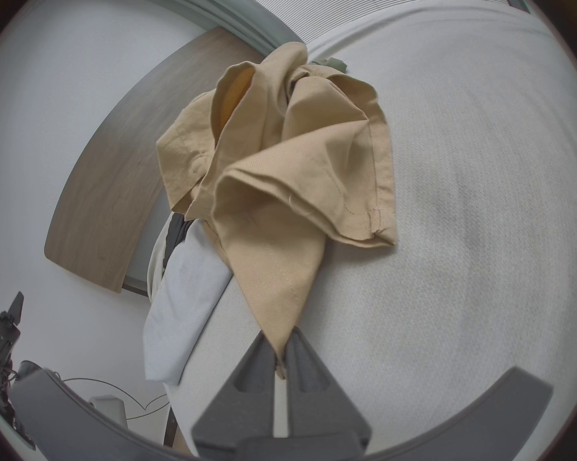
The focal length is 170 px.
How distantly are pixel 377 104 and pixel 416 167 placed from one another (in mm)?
71

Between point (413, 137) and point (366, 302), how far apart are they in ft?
0.378

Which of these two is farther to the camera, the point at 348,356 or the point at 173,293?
the point at 173,293

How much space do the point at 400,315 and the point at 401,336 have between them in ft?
0.033

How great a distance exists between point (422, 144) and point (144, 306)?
3.337 feet

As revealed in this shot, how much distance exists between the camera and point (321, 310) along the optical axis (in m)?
0.093

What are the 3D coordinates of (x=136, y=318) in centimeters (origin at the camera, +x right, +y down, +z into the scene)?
(-72.6, 41.7, 56.8)

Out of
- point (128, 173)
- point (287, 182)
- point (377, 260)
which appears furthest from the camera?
point (128, 173)

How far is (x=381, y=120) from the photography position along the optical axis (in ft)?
0.382

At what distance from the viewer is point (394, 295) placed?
2.88 inches

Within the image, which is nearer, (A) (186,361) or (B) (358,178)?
(B) (358,178)

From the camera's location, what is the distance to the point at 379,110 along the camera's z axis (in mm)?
116

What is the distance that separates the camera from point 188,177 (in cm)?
17.1

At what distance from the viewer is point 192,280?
19.3 centimetres

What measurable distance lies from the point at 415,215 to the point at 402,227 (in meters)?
0.010

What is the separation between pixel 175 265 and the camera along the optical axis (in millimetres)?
231

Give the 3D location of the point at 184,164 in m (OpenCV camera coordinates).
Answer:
(-0.116, -0.075, 0.165)

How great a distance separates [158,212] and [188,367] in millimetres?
655

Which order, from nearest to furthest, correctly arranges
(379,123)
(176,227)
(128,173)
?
(379,123)
(176,227)
(128,173)

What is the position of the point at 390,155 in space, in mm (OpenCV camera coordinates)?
(71, -52, 104)

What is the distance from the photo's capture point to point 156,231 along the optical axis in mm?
593

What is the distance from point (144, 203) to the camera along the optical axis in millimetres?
532

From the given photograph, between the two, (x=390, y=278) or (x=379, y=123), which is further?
(x=379, y=123)
